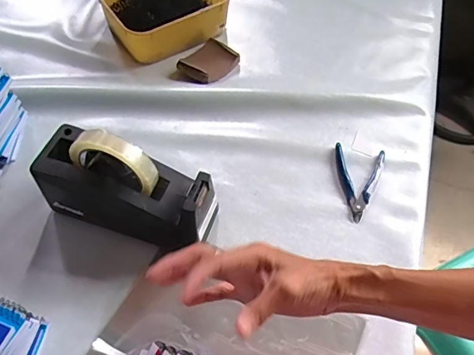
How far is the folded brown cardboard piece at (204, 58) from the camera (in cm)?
72.2
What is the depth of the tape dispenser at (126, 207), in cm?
51.9
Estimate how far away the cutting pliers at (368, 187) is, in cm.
60.4
